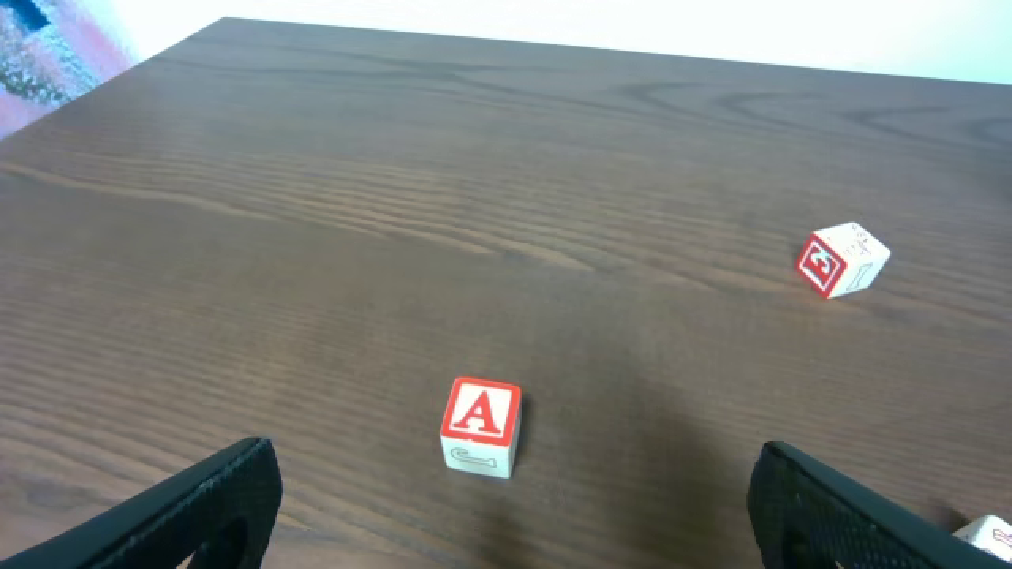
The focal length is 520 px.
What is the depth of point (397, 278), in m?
0.317
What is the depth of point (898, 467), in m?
0.231
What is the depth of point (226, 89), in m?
0.500
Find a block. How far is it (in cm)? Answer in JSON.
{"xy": [479, 433], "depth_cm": 21.2}
